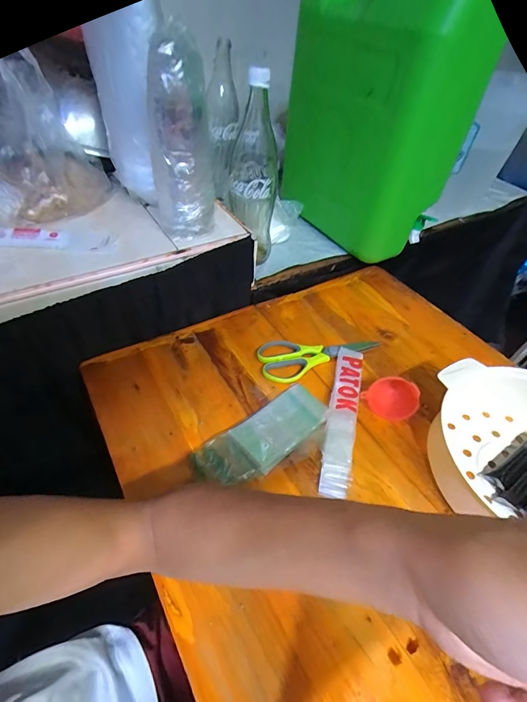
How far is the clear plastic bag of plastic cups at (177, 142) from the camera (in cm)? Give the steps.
Opposite edges: (169, 18), (190, 238)
Actual span ~ 27.6 cm
Span in pixels = sqrt((190 - 169)**2 + (238 - 18)**2) = 221 px
Focal length ~ 360 px
Distance = focal length * actual span / span in pixels = 360 * 27.6 / 221 = 45.0 cm
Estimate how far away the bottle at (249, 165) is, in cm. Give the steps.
Opposite edges: (251, 67), (258, 264)
Actual span ~ 31.2 cm
Span in pixels = sqrt((258 - 251)**2 + (264 - 67)**2) = 197 px
Distance = focal length * actual span / span in pixels = 360 * 31.2 / 197 = 57.0 cm
